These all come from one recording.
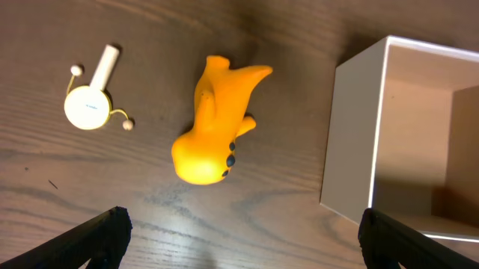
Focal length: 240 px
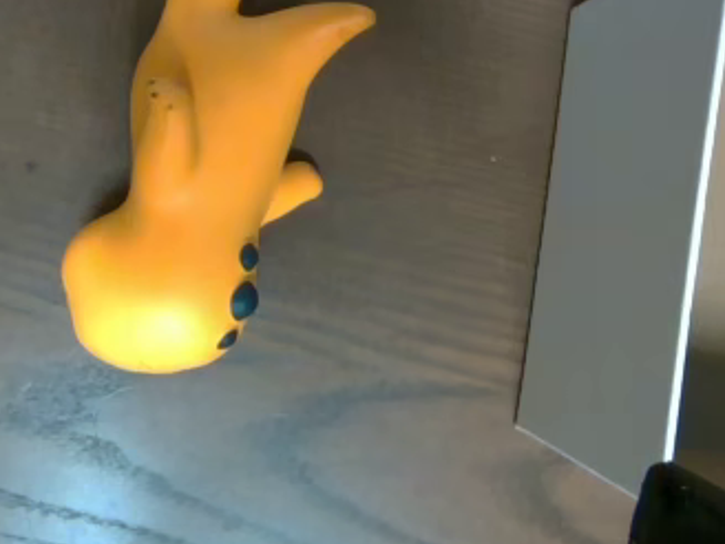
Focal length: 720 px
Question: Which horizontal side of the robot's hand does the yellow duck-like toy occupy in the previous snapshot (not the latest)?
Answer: Left.

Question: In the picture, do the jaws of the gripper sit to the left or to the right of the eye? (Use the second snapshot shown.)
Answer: Right.

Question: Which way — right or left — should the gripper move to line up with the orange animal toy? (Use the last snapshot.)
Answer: Left.

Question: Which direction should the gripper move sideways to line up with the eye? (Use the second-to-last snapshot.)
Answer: Left.

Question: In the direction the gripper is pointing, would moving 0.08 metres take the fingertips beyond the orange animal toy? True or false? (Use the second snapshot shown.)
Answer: False.

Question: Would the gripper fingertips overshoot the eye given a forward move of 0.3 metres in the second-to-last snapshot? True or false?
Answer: True.

